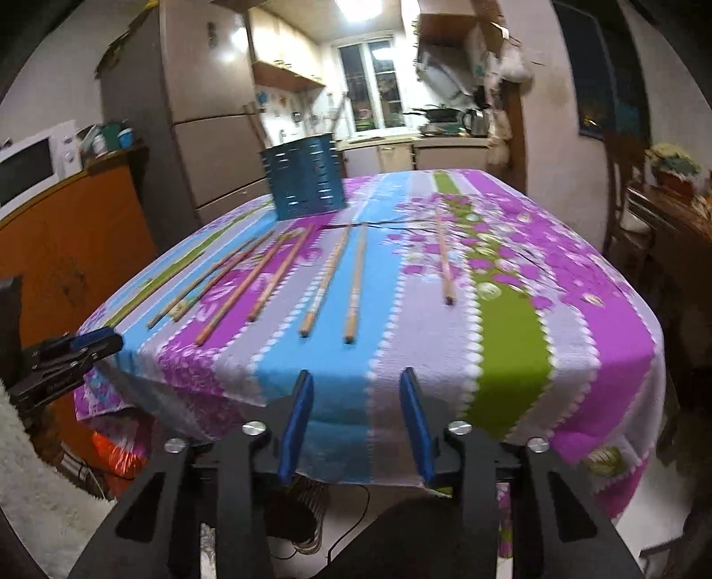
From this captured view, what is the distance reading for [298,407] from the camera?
89 millimetres

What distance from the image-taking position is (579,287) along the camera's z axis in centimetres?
16.7

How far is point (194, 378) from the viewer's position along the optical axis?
0.617 ft

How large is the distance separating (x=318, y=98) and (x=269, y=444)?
3.75 metres

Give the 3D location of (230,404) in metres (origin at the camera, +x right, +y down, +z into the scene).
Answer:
(-0.098, 0.080, 0.191)

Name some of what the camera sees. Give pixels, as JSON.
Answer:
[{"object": "microwave", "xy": [26, 171]}]

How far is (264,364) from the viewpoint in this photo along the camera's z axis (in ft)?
0.55

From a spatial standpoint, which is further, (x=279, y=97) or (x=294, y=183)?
(x=279, y=97)

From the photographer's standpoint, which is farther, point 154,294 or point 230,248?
point 230,248

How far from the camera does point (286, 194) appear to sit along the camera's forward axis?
18.02 inches

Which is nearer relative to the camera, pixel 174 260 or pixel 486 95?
pixel 174 260

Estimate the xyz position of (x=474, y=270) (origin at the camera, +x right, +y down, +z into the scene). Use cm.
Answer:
(10.1, -2.8, 21.5)

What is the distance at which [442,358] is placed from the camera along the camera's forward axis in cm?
14.6

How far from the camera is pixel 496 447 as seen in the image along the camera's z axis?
0.06 meters

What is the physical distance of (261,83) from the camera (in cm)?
188.5

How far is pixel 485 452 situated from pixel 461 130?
222.8 cm

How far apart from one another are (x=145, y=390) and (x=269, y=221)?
38.4cm

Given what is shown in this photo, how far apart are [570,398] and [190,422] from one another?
0.34m
